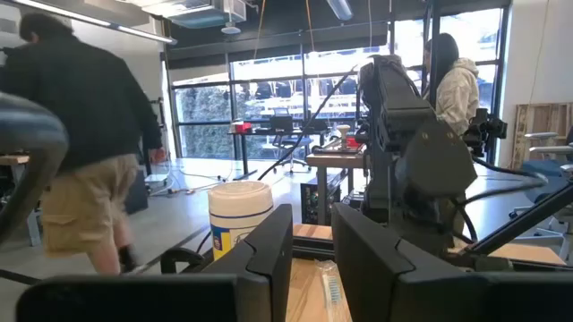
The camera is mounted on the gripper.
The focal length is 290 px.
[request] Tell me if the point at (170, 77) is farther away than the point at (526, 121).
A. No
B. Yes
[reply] B
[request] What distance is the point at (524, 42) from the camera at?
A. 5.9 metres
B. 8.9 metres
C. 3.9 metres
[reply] C
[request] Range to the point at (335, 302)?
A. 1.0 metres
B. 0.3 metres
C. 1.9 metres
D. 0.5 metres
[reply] D
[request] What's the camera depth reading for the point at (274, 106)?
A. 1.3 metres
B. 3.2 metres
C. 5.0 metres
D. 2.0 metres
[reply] C
